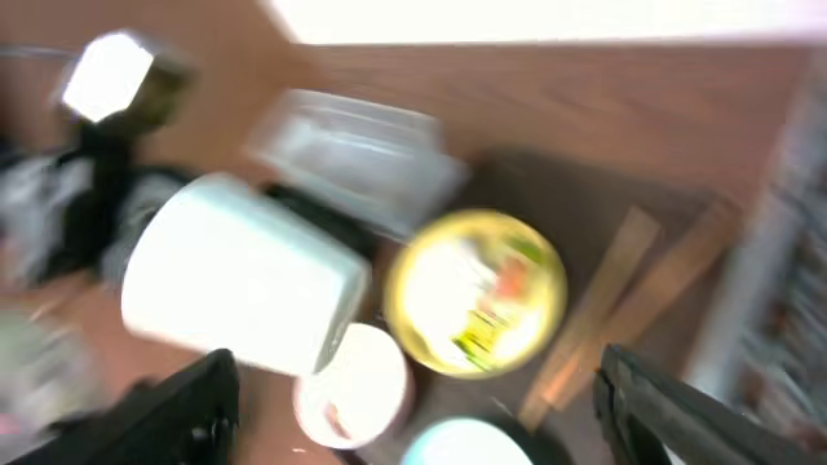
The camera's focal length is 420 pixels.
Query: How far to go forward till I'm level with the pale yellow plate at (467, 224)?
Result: 15.0 in from the fingertips.
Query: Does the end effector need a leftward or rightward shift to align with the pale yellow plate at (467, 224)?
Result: Should be right.
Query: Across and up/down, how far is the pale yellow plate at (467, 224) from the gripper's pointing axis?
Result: Go 2.5 in right and 5.0 in down.
